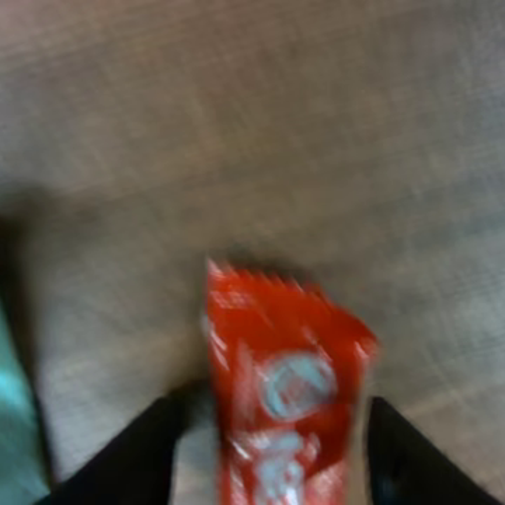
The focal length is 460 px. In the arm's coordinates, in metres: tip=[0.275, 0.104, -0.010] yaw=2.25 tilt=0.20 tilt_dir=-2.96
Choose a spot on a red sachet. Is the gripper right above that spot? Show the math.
Red sachet: at (292, 348)
Spot straight below the gripper: (269, 418)
Gap right in the image ≈ 0.003 m
Gap up in the image ≈ 0.020 m
Image right, in the arm's axes = (cos(yaw), sin(yaw)) = (cos(2.25), sin(2.25)) = (-0.628, 0.778)
Image up, in the arm's axes = (-sin(yaw), cos(yaw)) = (-0.778, -0.628)
Move = gap right × image right + gap up × image up = 0.003 × (-0.628, 0.778) + 0.020 × (-0.778, -0.628) = (-0.017, -0.010) m
Target = tip + move = (0.275, 0.104) + (-0.017, -0.010) = (0.258, 0.094) m
Distance to move = √((-0.017)² + (-0.010)²) = 0.01972 m
Lined up (within 0.02 m)? 0.01972 < 0.02, so yes
